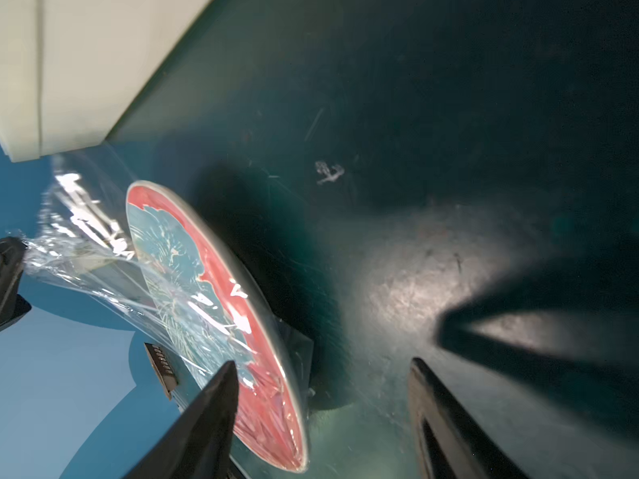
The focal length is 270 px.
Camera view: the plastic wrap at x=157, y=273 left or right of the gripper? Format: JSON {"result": "left"}
